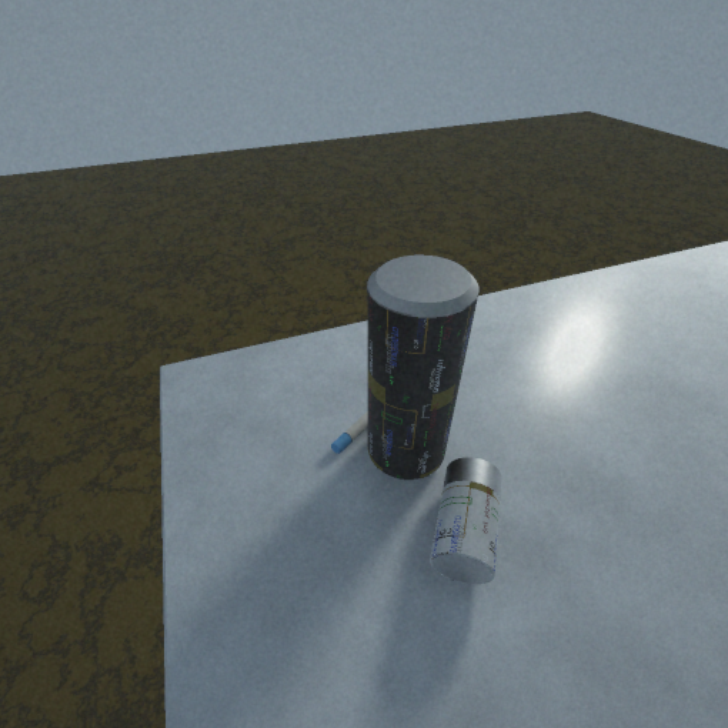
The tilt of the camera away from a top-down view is 50 deg.
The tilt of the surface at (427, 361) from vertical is 0 deg.
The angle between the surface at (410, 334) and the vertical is 0 deg.
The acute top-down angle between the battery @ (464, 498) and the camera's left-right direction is 74 deg.
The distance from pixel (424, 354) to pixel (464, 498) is 9 cm.
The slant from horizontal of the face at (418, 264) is 0 deg.
